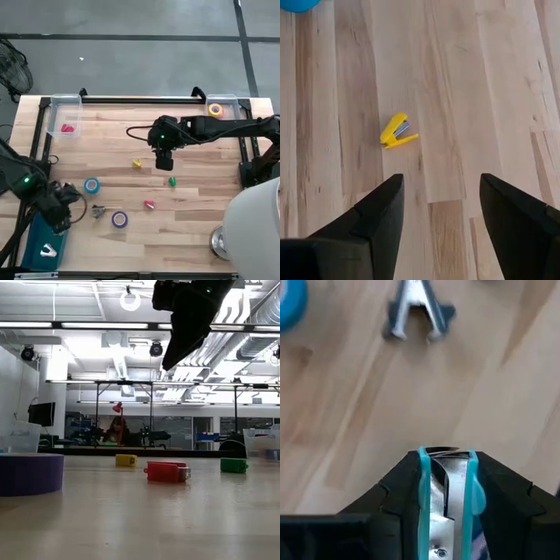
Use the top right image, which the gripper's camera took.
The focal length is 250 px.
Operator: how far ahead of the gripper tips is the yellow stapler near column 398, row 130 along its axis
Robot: 162 millimeters.
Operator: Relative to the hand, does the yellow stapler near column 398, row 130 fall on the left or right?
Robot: Left.
